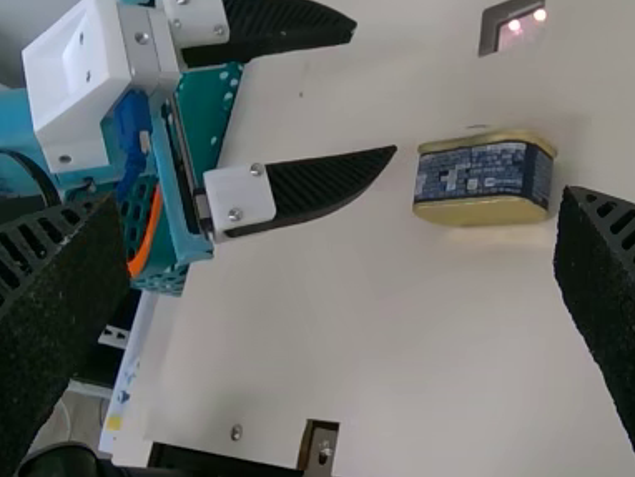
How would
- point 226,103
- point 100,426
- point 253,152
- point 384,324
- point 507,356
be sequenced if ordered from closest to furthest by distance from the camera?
point 507,356 → point 384,324 → point 253,152 → point 226,103 → point 100,426

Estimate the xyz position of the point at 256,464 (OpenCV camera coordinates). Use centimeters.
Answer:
(-5.2, 19.7, 58.2)

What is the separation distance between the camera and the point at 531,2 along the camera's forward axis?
0.530 meters

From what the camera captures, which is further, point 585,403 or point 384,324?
point 384,324

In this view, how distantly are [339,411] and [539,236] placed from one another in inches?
8.34

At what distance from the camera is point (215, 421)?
0.639 metres

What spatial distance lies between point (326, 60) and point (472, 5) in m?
0.190

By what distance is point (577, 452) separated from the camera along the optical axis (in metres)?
0.381

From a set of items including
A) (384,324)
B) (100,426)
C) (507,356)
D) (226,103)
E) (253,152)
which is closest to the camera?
(507,356)

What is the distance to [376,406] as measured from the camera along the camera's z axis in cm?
50.3

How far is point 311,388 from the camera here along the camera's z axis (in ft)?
1.844

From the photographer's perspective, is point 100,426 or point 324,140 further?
point 100,426

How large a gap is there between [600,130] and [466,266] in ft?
0.455

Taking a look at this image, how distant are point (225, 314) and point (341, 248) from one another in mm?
165

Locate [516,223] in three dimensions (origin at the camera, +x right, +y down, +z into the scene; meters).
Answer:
(0.145, -0.011, 0.467)

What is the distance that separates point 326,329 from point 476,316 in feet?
0.499

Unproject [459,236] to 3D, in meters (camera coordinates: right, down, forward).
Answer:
(0.111, -0.001, 0.501)

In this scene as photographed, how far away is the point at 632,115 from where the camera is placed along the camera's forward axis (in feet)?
1.406

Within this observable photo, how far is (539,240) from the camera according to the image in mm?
450

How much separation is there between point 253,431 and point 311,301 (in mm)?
126

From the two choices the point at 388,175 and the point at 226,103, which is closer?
the point at 388,175

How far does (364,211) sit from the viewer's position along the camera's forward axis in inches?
23.16

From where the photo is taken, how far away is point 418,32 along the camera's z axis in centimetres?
62.4
